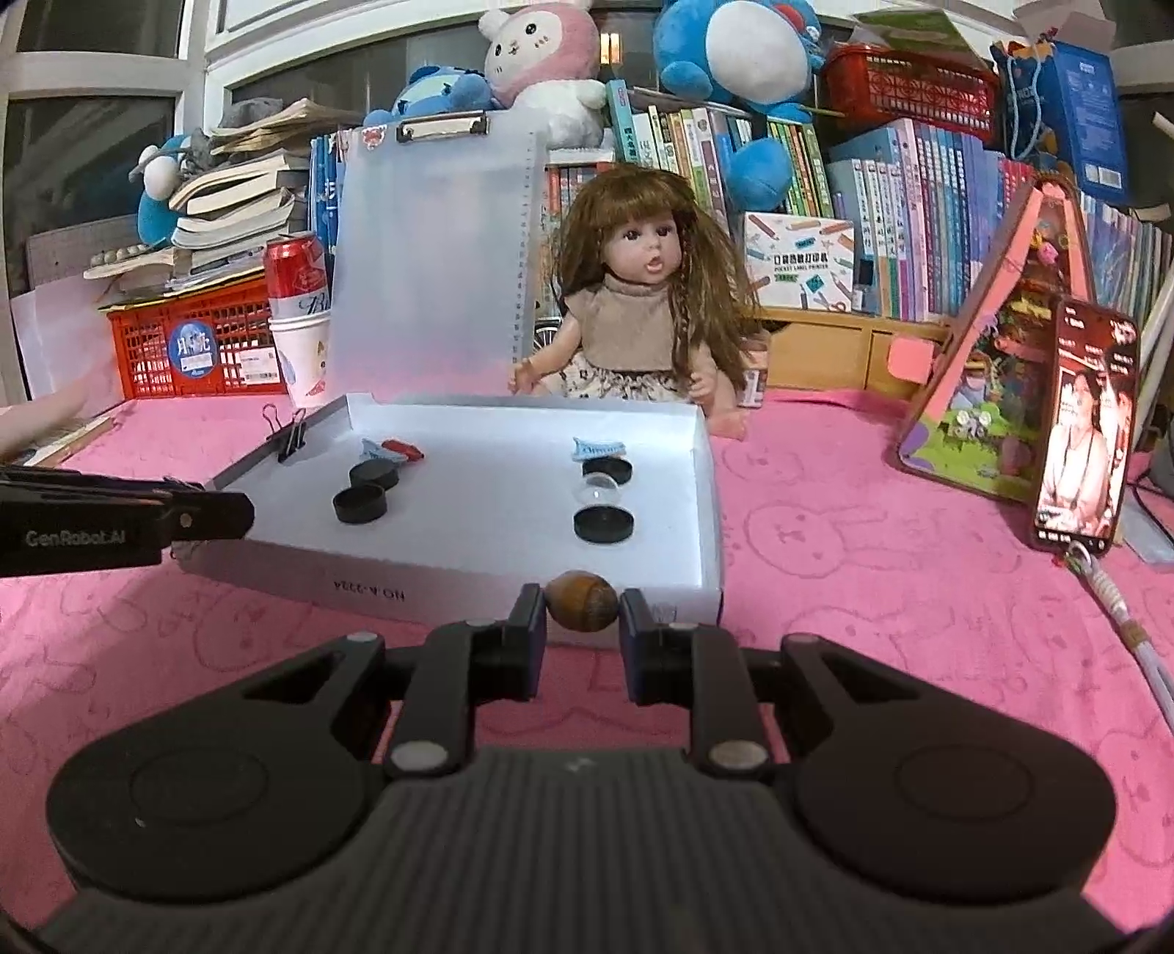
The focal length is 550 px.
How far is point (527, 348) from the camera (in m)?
0.494
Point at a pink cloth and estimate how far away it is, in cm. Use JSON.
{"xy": [910, 571], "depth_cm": 26.4}
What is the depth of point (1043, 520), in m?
0.262
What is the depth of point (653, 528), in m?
0.309
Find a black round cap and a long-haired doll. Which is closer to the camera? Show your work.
Black round cap: pixel (596, 525), depth ≈ 30.3 cm
Long-haired doll: pixel (658, 296), depth ≈ 45.4 cm
Compare the depths: 30.3 < 45.4
Closer: black round cap
